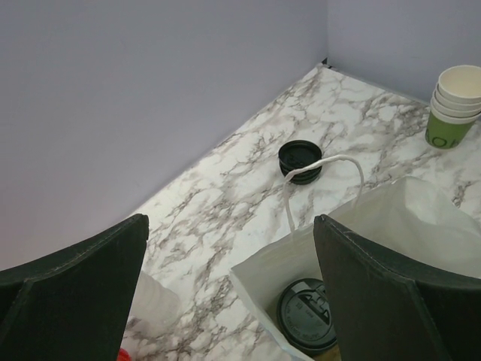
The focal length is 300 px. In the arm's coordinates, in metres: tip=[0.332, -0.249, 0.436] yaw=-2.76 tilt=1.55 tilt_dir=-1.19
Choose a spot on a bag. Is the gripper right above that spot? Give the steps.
Bag: pixel (404, 214)
Spot straight below the gripper: (285, 338)
Error right in the picture ≈ 0.155 m
Error up in the picture ≈ 0.103 m
Picture right, in the arm's axes = (cos(yaw), sin(yaw)) = (cos(-2.76), sin(-2.76)) = (-0.928, -0.372)
Picture up, in the arm's axes = (-sin(yaw), cos(yaw)) = (0.372, -0.928)
Move = error right × picture right + error up × picture up = 0.155 × (-0.928, -0.372) + 0.103 × (0.372, -0.928) = (-0.106, -0.153) m
New position = tip + move = (0.332, -0.249) + (-0.106, -0.153) = (0.226, -0.402) m
Length of the move = √((-0.106)² + (-0.153)²) = 0.186 m
Lined up (within 0.02 m)? 0.186 ≥ 0.02, so no
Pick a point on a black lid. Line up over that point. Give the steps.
Black lid: pixel (304, 319)
Spot straight below the gripper: (285, 338)
Error right in the picture ≈ 0.027 m
Error up in the picture ≈ 0.018 m
Picture right, in the arm's axes = (cos(yaw), sin(yaw)) = (cos(-2.76), sin(-2.76)) = (-0.928, -0.372)
Picture up, in the arm's axes = (-sin(yaw), cos(yaw)) = (0.372, -0.928)
Move = error right × picture right + error up × picture up = 0.027 × (-0.928, -0.372) + 0.018 × (0.372, -0.928) = (-0.018, -0.027) m
New position = tip + move = (0.332, -0.249) + (-0.018, -0.027) = (0.314, -0.276) m
Length of the move = √((-0.018)² + (-0.027)²) = 0.032 m
Already lined up (within 0.02 m)? 0.032 ≥ 0.02, so no
